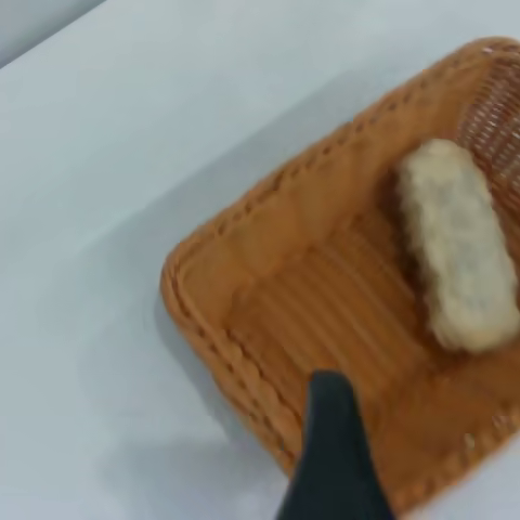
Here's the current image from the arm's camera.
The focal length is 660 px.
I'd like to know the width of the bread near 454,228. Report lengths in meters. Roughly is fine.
0.06 meters
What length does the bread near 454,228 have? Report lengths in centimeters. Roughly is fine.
15 centimeters
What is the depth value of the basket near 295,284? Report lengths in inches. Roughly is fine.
19 inches
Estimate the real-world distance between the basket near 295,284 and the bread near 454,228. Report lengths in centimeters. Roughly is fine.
11 centimeters
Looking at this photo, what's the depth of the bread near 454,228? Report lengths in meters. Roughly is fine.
0.45 meters
